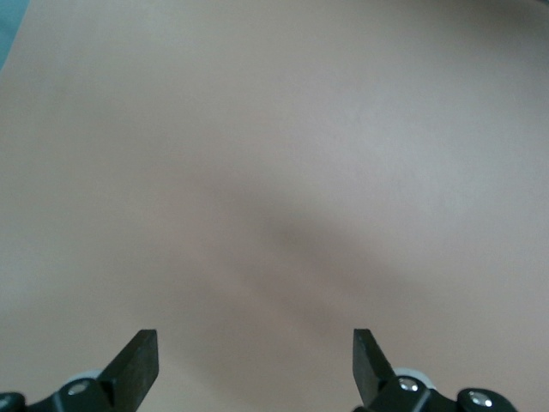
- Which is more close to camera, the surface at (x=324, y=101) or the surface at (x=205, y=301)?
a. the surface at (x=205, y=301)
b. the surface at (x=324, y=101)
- b. the surface at (x=324, y=101)
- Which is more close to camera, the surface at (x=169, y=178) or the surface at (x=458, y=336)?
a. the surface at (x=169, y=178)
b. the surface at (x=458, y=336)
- b. the surface at (x=458, y=336)
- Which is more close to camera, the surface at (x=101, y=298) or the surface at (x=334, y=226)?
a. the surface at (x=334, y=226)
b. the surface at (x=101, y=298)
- a. the surface at (x=334, y=226)
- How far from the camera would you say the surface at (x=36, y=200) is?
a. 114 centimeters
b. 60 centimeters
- b. 60 centimeters
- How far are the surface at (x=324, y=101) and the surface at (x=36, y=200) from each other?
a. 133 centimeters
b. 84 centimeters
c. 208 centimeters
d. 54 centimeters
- d. 54 centimeters
